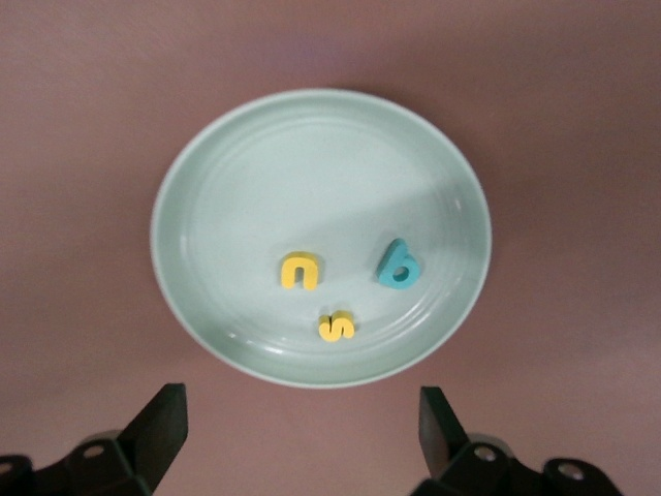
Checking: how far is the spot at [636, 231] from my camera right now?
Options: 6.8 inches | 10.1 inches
10.1 inches
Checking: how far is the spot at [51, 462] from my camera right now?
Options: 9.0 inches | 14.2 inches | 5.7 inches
14.2 inches
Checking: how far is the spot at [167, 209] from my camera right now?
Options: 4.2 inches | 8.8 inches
8.8 inches
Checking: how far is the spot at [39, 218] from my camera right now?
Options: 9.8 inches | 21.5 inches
9.8 inches
